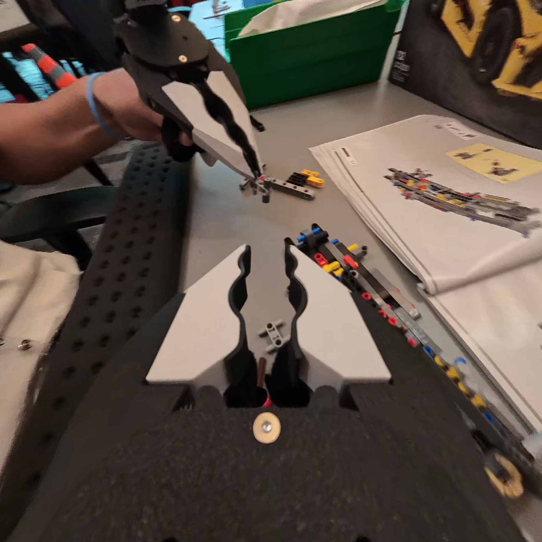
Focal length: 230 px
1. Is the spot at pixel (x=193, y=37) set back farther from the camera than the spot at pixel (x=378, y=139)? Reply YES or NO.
NO.
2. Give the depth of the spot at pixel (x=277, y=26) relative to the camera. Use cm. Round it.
36
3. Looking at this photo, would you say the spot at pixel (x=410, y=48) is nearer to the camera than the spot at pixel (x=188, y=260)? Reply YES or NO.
NO.
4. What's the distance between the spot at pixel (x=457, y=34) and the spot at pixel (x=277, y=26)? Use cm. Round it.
25
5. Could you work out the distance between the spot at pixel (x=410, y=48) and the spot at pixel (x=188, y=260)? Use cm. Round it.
48
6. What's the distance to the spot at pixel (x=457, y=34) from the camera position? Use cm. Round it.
31
